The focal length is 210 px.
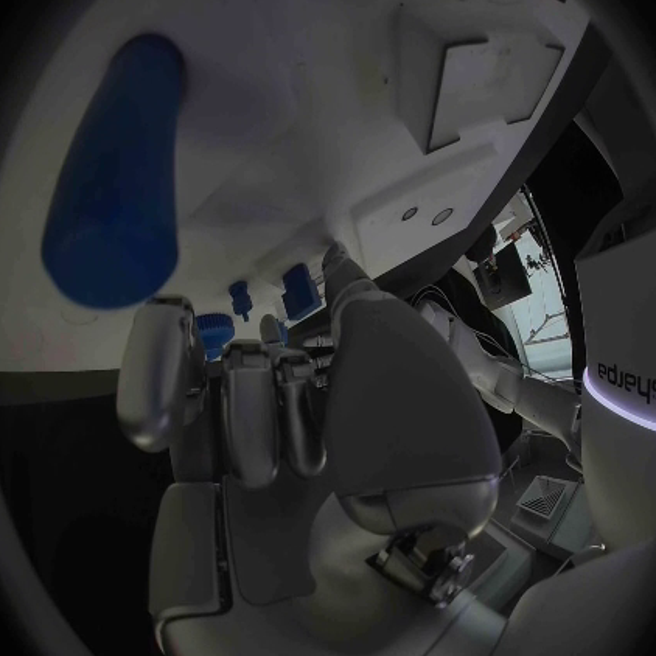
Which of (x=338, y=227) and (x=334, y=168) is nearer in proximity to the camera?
(x=334, y=168)

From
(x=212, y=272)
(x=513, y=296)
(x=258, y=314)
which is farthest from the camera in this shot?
(x=513, y=296)

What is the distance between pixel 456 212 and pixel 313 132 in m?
0.17

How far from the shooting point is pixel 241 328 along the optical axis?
0.701ft

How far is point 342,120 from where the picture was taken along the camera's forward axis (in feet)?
0.21

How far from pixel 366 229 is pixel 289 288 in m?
0.06

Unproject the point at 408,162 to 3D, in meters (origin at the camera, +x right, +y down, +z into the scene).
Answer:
(0.044, -0.074, 0.097)

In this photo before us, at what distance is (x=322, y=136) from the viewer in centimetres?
6.8

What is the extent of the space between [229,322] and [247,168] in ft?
0.41

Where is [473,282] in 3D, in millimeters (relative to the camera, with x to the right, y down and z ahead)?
(1101, -277, 1346)

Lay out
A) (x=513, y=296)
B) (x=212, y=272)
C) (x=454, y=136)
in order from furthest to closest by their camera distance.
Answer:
(x=513, y=296), (x=212, y=272), (x=454, y=136)

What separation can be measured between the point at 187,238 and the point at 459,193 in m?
0.19

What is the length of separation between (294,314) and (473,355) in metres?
0.51

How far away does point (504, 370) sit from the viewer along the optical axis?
0.43 metres

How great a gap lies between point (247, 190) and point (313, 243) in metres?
0.06

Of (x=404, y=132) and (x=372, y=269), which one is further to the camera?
(x=372, y=269)

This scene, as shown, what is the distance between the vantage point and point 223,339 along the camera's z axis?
6.70 inches

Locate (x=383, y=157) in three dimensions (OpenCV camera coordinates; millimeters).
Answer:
(28, -68, 89)

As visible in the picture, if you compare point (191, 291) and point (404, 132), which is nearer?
point (404, 132)

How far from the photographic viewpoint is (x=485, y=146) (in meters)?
0.10

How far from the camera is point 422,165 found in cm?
10.3

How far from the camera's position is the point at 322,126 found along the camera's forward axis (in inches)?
2.51

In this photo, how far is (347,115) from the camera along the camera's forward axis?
63 millimetres
